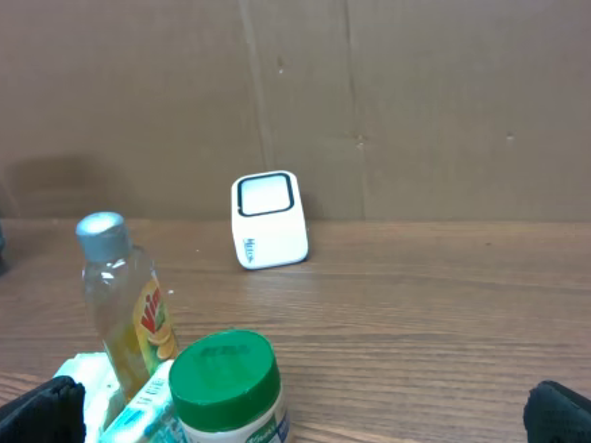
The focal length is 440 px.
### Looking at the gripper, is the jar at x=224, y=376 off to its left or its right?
left

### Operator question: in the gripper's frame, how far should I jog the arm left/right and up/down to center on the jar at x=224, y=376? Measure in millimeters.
57 left and 110 down

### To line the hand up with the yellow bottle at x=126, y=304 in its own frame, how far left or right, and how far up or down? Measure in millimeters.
137 left and 97 down

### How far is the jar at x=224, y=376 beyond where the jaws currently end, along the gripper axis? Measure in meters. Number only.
0.131

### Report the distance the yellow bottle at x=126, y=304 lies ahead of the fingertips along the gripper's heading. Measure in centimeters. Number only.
18.8

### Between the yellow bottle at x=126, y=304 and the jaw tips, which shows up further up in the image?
the yellow bottle at x=126, y=304

